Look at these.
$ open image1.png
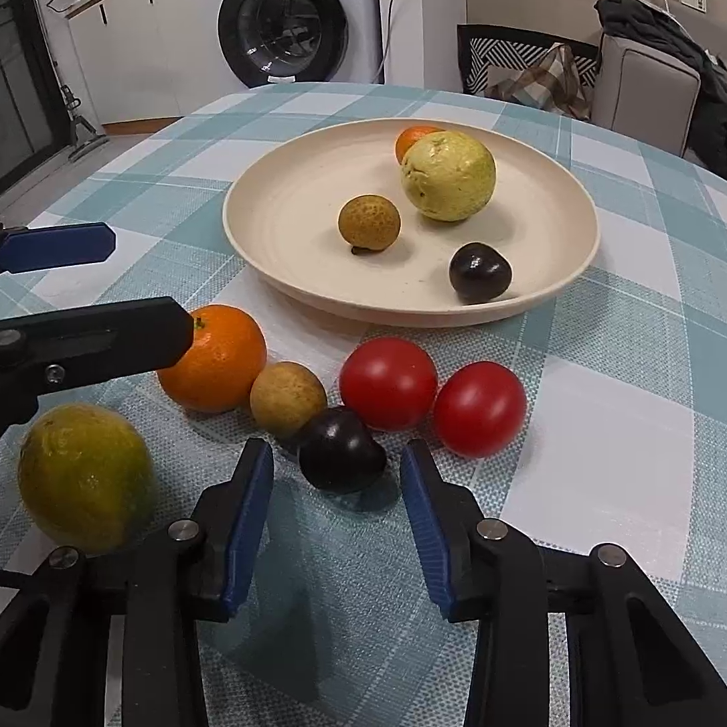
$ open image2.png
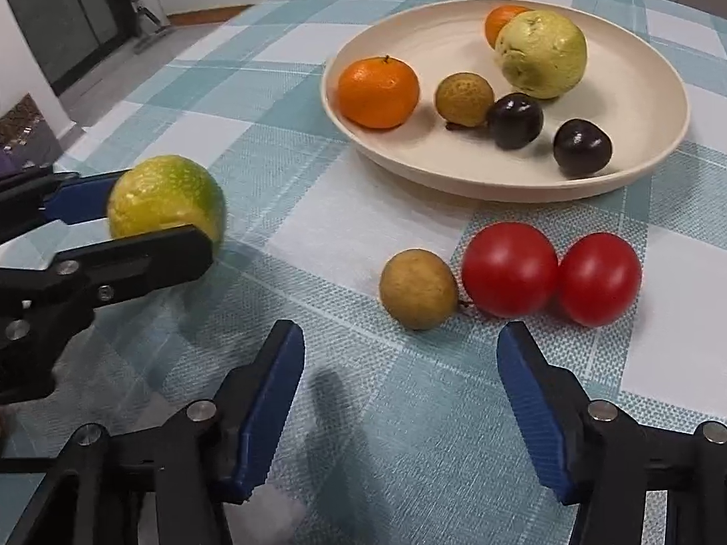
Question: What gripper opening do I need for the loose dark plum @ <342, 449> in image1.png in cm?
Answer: Roughly 2.3 centimetres

